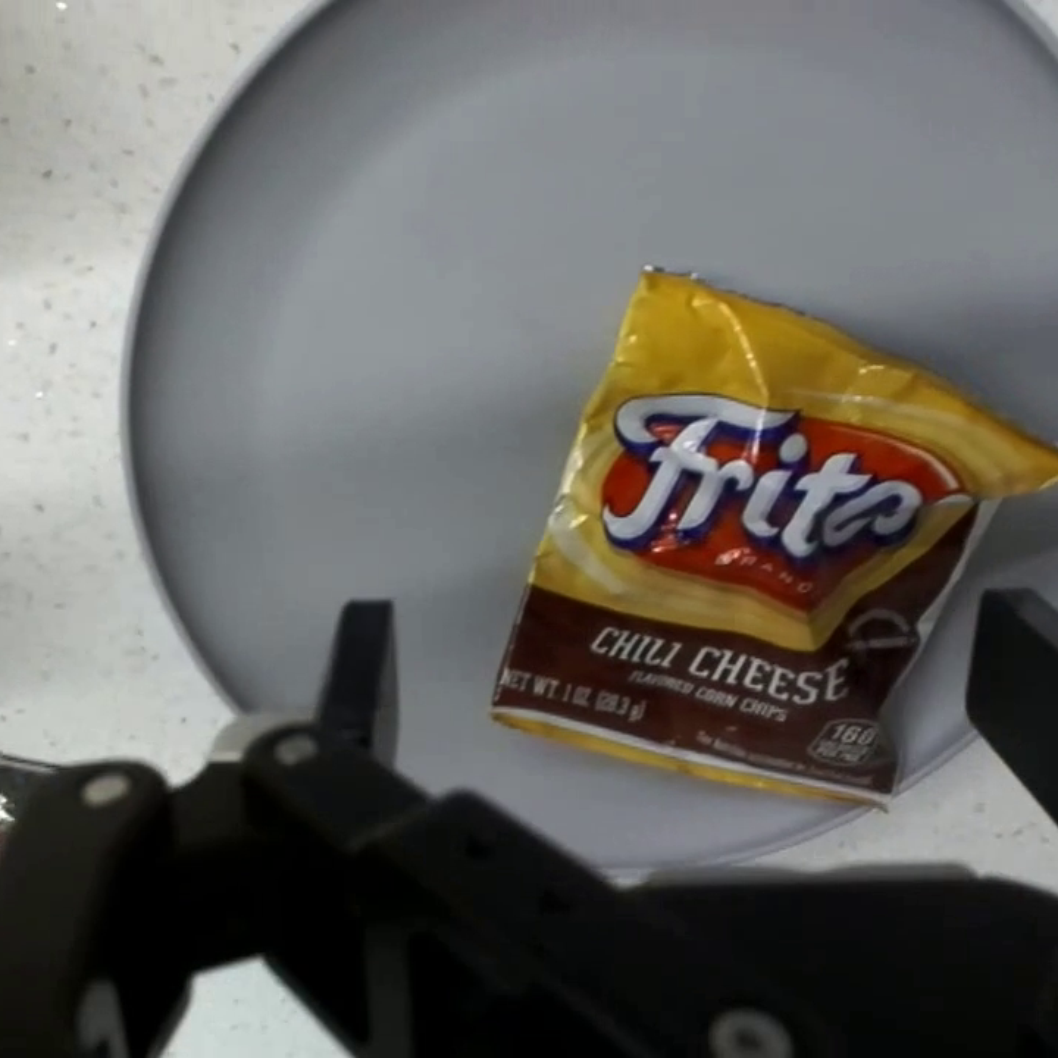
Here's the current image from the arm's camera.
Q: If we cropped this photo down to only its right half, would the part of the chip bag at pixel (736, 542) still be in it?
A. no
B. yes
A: B. yes
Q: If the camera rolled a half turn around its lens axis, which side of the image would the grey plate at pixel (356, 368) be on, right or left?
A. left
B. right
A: B. right
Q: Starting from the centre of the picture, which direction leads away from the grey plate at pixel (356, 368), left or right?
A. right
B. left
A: A. right
